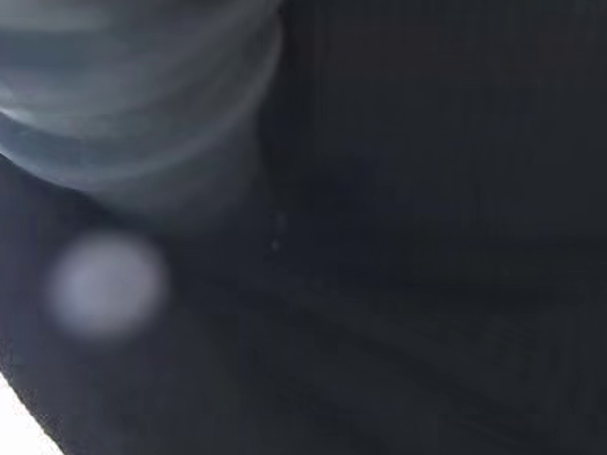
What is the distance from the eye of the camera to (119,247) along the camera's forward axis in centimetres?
7.5

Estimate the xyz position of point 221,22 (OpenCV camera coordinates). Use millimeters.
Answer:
(-9, -24, 58)

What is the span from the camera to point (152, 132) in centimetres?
6.4

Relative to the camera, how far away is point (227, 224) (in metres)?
0.08

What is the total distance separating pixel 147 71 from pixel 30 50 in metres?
0.01

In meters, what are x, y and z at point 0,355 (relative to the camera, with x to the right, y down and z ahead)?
(-0.042, 0.018, 0.071)

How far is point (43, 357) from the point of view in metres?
0.07

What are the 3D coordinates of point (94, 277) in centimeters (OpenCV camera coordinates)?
(-3.0, 0.7, 7.2)

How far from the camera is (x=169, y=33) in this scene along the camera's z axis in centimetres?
5.5

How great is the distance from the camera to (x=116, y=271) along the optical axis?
73 millimetres

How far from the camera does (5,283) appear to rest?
72 millimetres

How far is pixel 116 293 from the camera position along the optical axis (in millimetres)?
72

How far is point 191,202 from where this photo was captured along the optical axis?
75 mm
